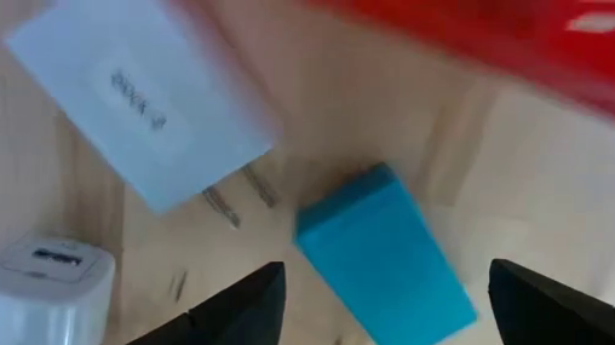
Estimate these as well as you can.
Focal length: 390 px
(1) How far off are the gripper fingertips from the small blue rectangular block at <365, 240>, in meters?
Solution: 0.015 m
